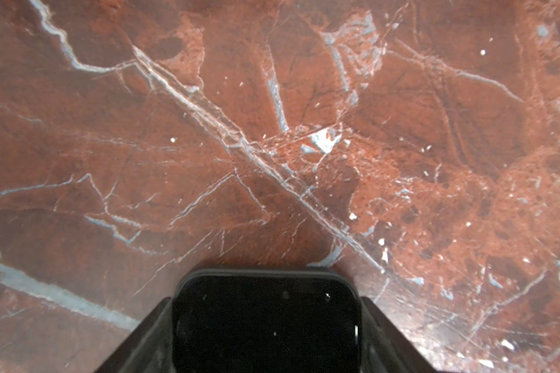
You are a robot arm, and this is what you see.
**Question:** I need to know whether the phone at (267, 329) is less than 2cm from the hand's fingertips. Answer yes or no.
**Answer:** yes

